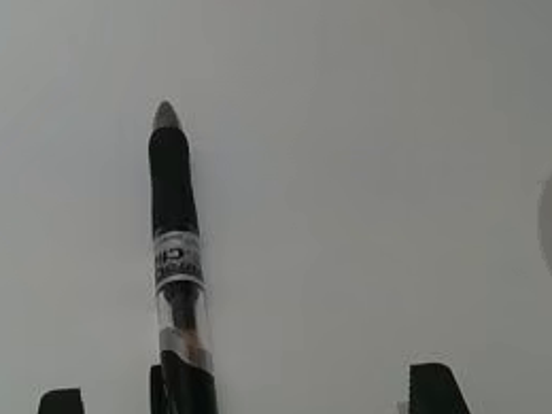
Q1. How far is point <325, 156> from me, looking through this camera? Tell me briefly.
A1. About 25.3 cm from the camera.

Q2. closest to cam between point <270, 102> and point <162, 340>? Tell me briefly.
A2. Going with point <162, 340>.

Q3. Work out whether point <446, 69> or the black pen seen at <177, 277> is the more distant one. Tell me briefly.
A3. Probably point <446, 69>.

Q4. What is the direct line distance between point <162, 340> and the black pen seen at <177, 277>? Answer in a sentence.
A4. I'd say 1.7 cm.

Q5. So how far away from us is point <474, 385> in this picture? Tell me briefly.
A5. 20.3 cm.

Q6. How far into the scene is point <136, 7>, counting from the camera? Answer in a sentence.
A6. Point <136, 7> sits about 29.6 cm away.

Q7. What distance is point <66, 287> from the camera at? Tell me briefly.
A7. 21.5 cm or so.

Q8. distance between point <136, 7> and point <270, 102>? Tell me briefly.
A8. Somewhere around 6.9 cm.

